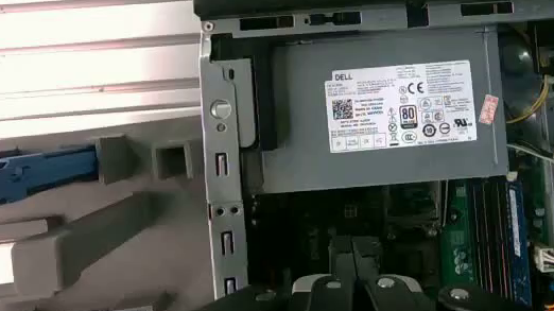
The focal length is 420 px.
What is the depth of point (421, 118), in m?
0.220
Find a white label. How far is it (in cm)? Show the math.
Pixel: (404, 105)
Edge pixels: (326, 112), (472, 100)
Size in pixels = sqrt((472 - 326)^2 + (112 - 100)^2) = 146 px
Actual size: about 7.7 cm
Distance = focal length * actual size / size in pixels = 420 * 7.7 / 146 = 22.2 cm
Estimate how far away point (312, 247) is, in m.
0.351
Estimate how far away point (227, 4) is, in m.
0.208
